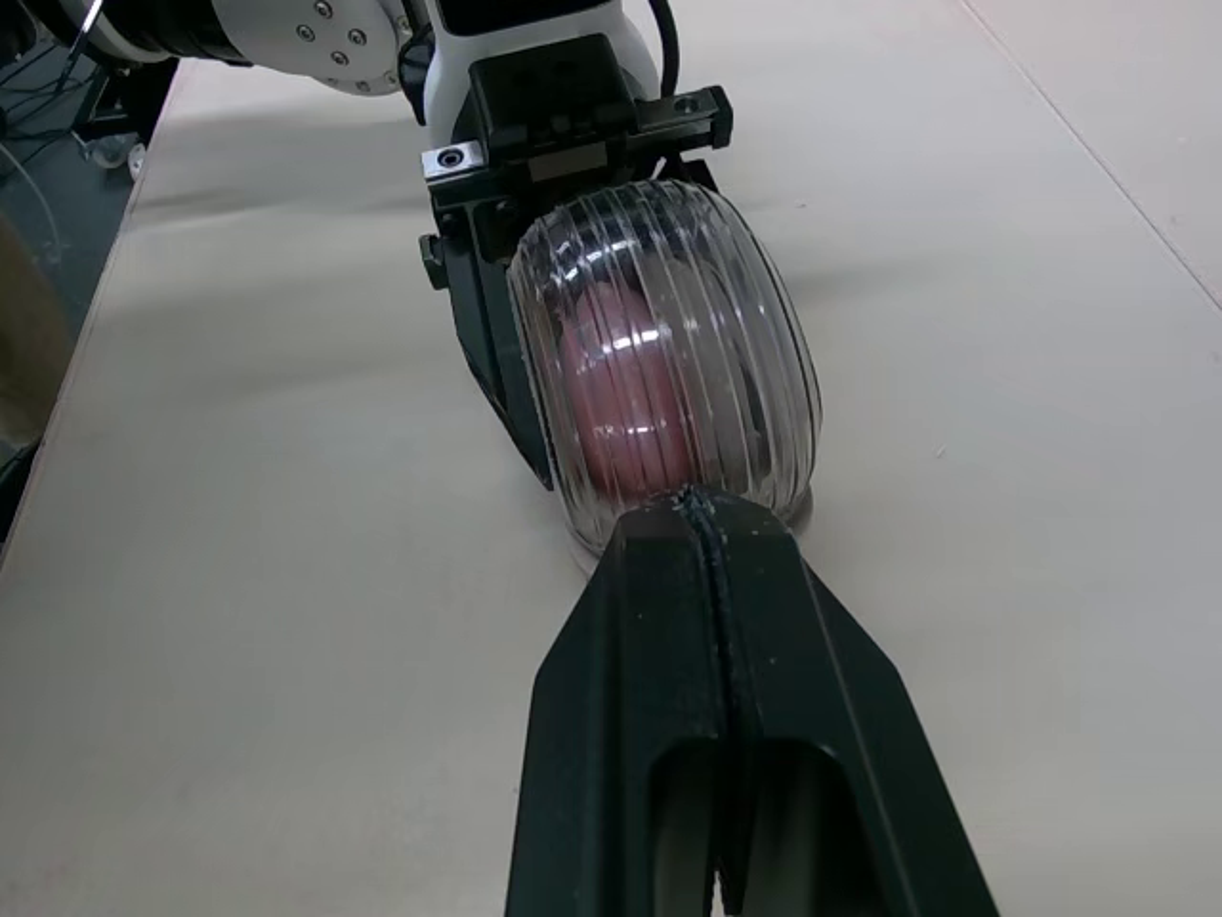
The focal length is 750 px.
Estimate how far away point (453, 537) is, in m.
0.195
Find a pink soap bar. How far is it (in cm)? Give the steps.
Position in the image: (625, 400)
Edge pixels: (572, 403), (670, 378)
Span in pixels = √((670 - 572)² + (403 - 378)²) = 101 px
Actual span ≈ 1.6 cm
Distance from the camera = focal length × actual span / span in pixels = 750 × 1.6 / 101 = 11.9 cm
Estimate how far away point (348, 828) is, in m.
0.152
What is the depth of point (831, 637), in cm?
6.7
